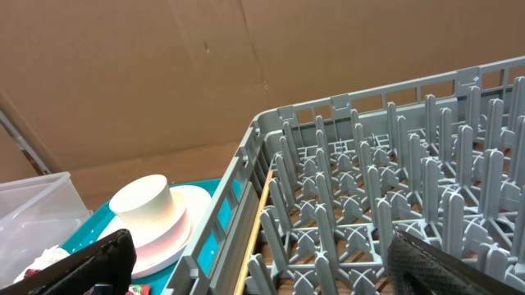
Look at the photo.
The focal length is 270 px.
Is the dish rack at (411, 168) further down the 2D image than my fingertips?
no
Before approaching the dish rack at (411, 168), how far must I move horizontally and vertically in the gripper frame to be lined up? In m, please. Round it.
right by 0.18m / down by 0.09m
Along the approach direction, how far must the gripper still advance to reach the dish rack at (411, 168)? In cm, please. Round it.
21cm
